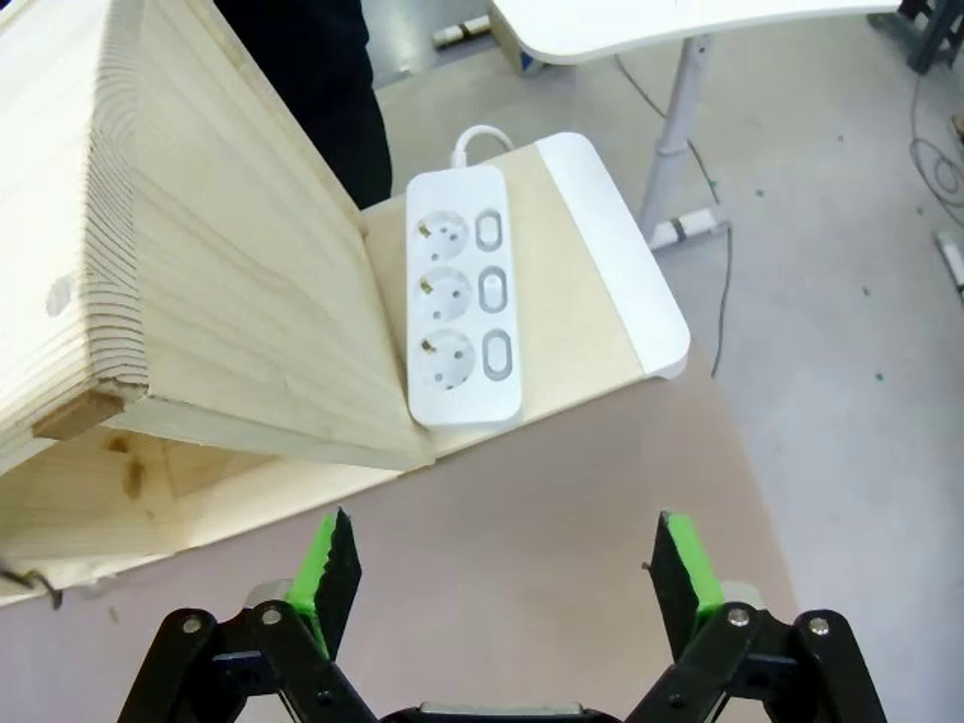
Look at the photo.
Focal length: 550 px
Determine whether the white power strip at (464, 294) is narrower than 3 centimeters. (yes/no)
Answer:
No.
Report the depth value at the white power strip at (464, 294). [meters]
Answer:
About 0.34 meters.
